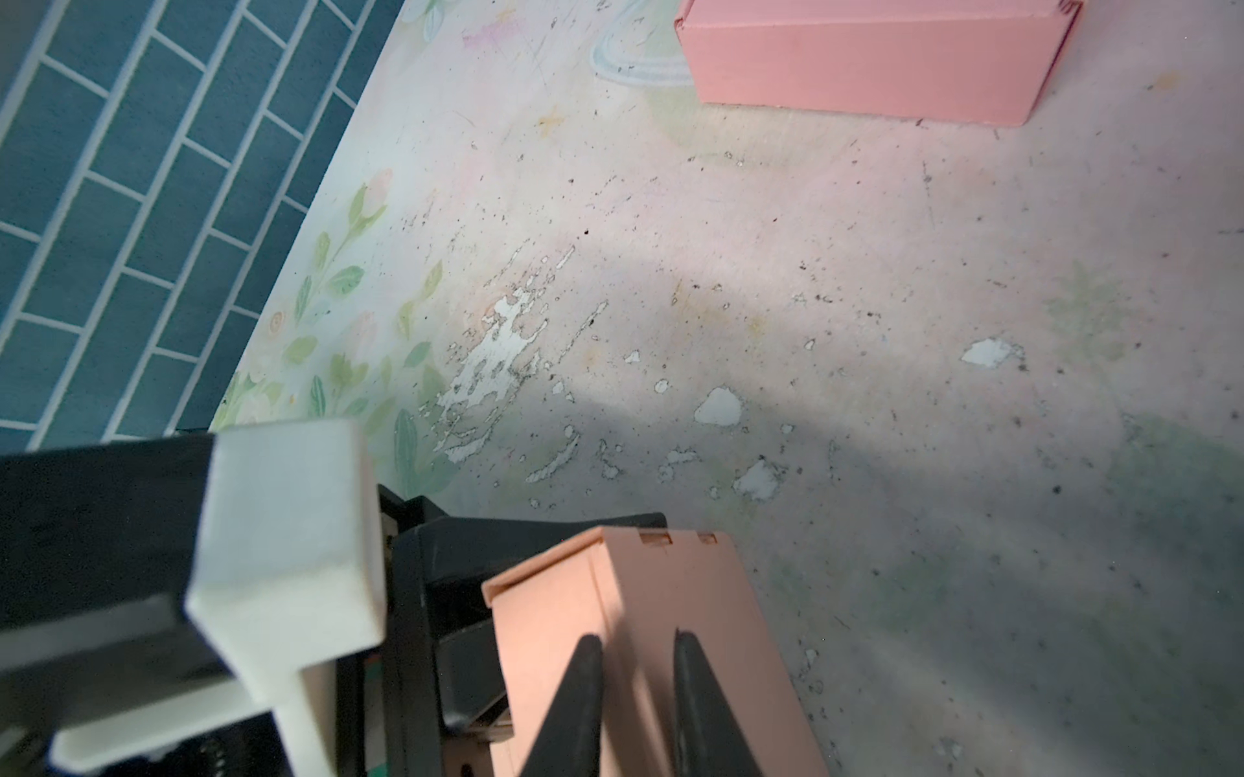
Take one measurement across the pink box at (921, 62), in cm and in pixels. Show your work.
Actual size ~ 14.6 cm
Endpoints: (689, 62), (1055, 62)
Size in pixels = 1055 - 689 = 366 px
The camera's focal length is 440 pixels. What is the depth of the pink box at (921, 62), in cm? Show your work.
Distance from the camera = focal length * actual size / size in pixels = 440 * 14.6 / 366 = 17.6 cm
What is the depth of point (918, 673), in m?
0.151
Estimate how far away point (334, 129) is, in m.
0.495
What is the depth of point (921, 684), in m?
0.150
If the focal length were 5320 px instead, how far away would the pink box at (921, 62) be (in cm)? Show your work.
Distance from the camera = focal length * actual size / size in pixels = 5320 * 14.6 / 366 = 212.2 cm
